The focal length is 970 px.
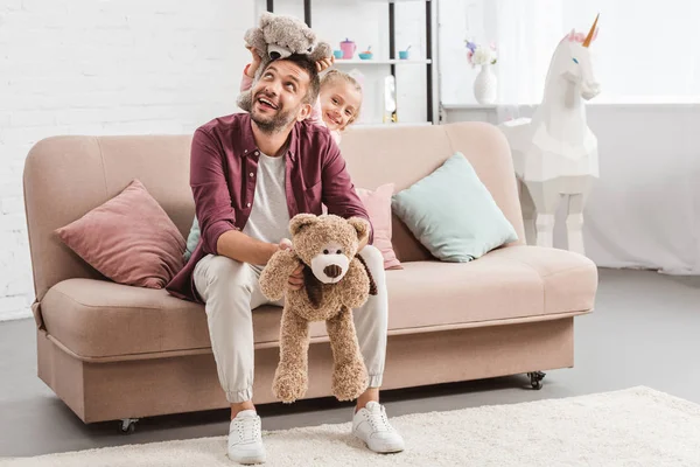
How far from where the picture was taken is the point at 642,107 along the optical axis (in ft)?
17.0

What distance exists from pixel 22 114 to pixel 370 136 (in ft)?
6.28

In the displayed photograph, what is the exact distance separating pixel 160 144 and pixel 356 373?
114 centimetres

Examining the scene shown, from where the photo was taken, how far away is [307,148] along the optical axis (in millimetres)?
2744

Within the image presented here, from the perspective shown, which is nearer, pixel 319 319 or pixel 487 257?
pixel 319 319

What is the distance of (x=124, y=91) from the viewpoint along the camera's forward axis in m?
4.77

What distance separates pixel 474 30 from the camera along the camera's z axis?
5953mm

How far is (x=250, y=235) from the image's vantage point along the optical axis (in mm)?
2658

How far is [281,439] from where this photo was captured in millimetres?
2580

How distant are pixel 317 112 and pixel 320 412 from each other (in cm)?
92

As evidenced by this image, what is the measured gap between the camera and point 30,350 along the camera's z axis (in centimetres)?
380

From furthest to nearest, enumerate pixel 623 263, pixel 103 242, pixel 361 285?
pixel 623 263 → pixel 103 242 → pixel 361 285

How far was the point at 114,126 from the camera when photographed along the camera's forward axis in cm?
475

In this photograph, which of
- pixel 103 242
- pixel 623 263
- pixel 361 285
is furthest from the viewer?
pixel 623 263

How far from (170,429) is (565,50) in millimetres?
2706

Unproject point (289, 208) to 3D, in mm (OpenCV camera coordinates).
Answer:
(-166, -69, 2691)

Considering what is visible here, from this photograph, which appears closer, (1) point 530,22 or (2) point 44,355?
(2) point 44,355

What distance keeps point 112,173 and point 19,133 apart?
166cm

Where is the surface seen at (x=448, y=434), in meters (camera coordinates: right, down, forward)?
(0.26, 0.54, 2.60)

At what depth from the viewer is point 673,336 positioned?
12.4 ft

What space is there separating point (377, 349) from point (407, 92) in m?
3.57

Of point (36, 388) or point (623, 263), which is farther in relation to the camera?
point (623, 263)

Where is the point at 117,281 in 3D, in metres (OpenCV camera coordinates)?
(-0.68, 0.14, 2.85)
